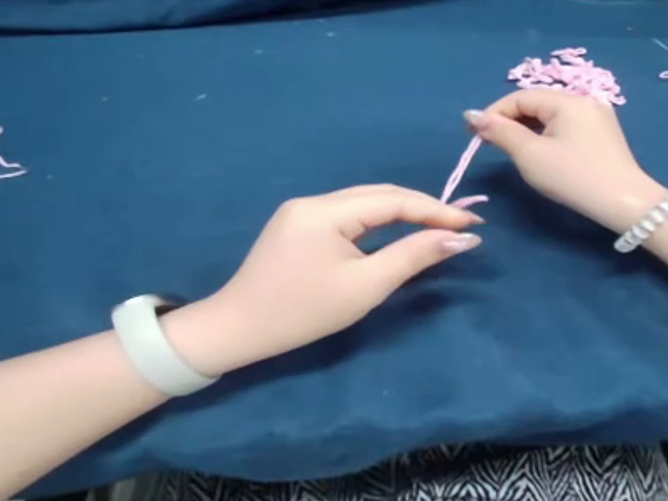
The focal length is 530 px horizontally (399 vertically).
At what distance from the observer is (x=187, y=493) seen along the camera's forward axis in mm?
458

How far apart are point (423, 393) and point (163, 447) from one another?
0.372 feet

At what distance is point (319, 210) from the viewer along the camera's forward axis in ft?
0.727

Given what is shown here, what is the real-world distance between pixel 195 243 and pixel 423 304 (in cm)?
14.7

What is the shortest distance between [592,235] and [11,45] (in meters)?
0.668

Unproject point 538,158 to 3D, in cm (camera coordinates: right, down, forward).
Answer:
(10.8, -6.4, 26.1)

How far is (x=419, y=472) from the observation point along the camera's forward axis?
39.4cm

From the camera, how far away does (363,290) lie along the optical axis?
0.225 metres

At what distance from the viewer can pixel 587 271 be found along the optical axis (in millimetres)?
283

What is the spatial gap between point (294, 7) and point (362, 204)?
55.1cm

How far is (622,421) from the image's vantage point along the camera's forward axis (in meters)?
0.236

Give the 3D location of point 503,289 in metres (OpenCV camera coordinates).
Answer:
(0.093, 0.028, 0.283)

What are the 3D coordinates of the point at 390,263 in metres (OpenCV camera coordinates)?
(0.025, 0.007, 0.225)

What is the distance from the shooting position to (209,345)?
22.9 cm

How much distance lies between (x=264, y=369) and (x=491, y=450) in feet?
0.835

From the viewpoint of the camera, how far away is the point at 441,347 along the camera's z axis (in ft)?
0.863

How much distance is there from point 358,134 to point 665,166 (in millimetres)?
238

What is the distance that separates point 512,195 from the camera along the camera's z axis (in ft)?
1.081
